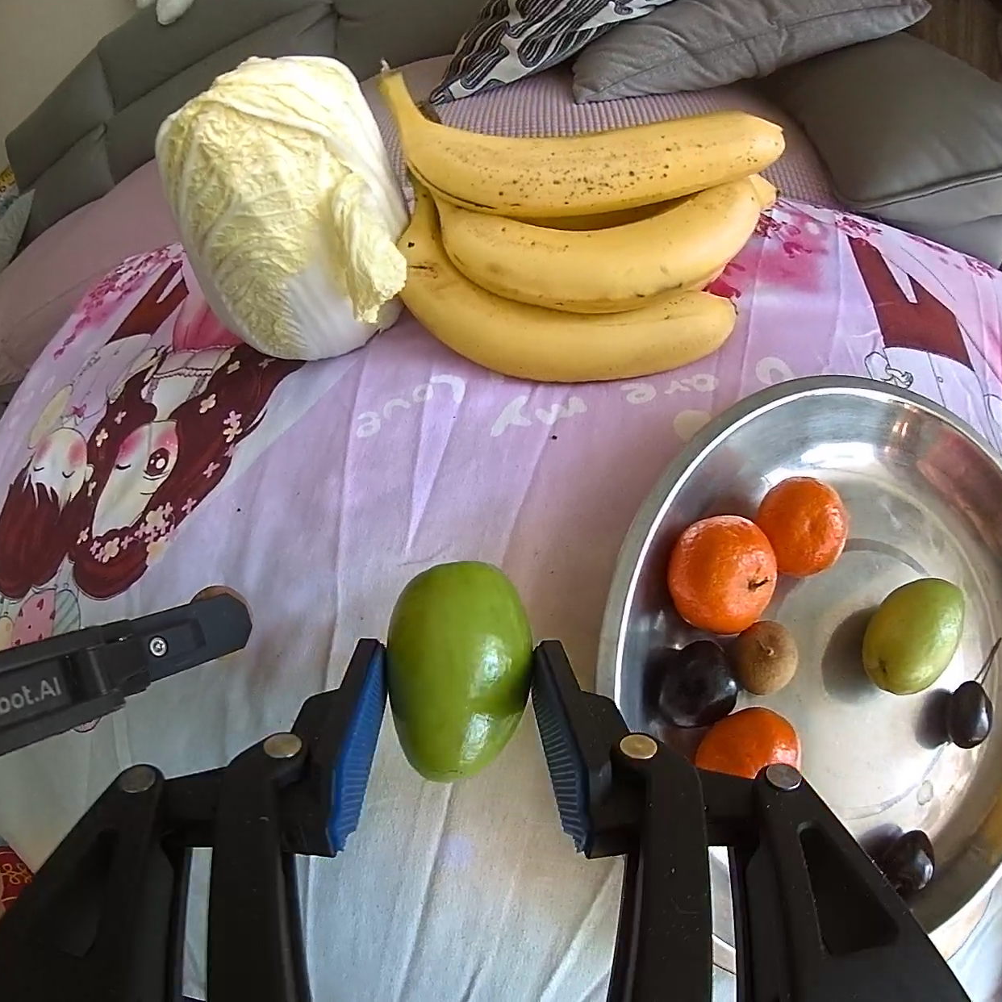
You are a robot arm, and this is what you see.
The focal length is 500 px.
1. The steel bowl or the green fruit at pixel (460, 646), which one's closer?
the green fruit
2. The small brown fruit at pixel (765, 653) or the bedsheet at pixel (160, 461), which one's closer?
the small brown fruit
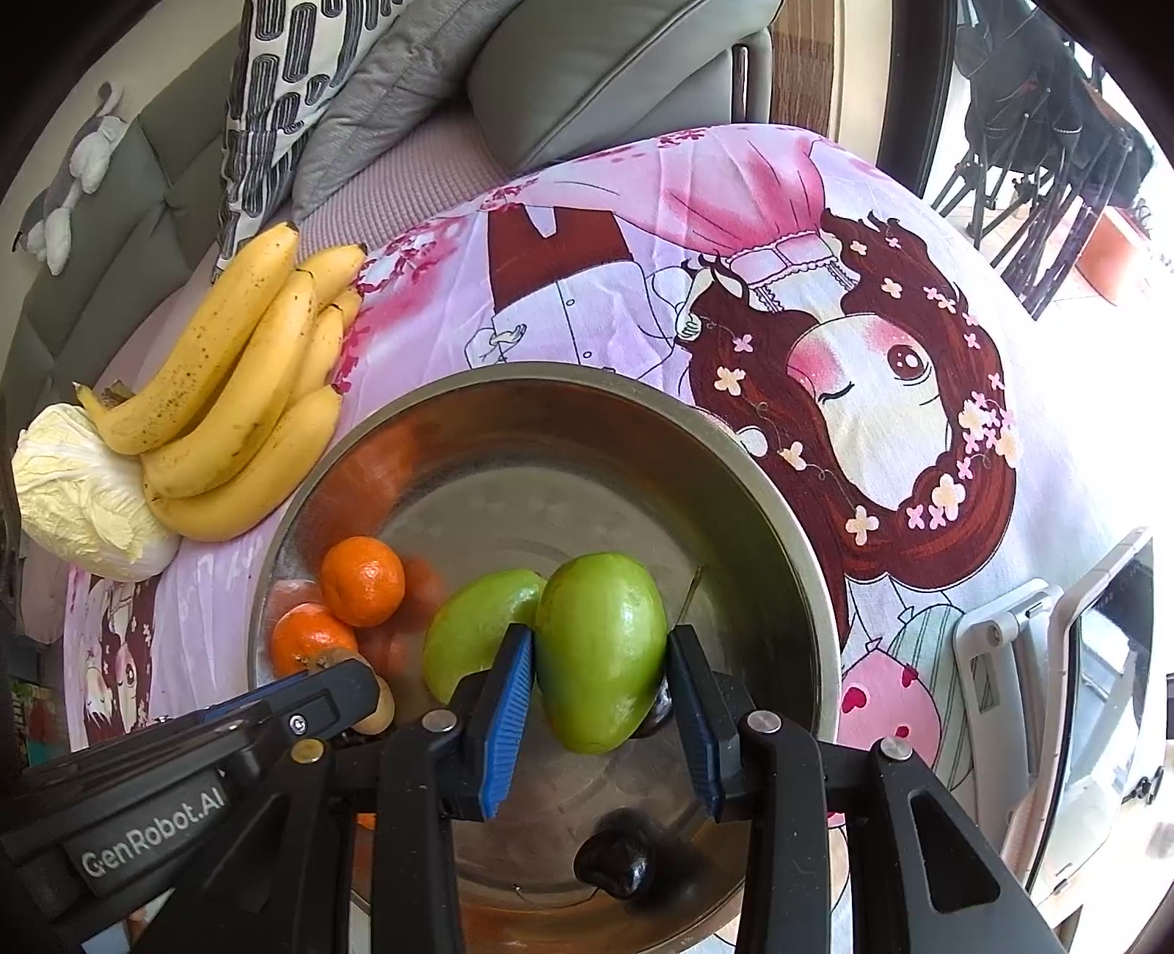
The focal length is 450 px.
3. The green fruit at pixel (601, 634) or the round steel bowl, which one's closer?
the green fruit
